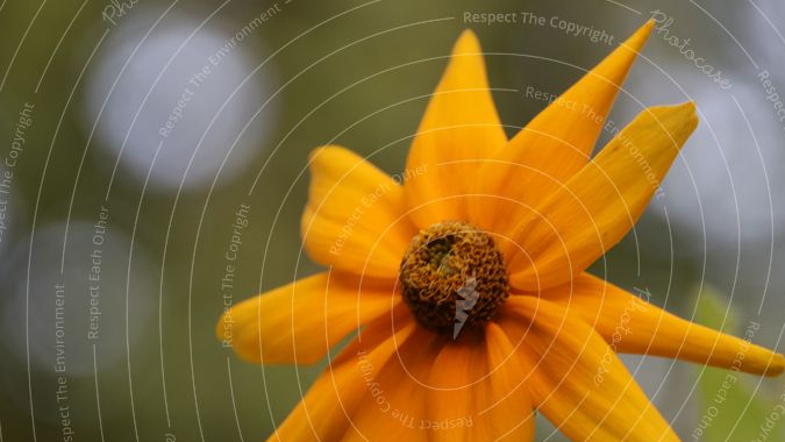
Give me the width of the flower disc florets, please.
0.5 inches.

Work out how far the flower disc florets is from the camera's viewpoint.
6.3 inches.

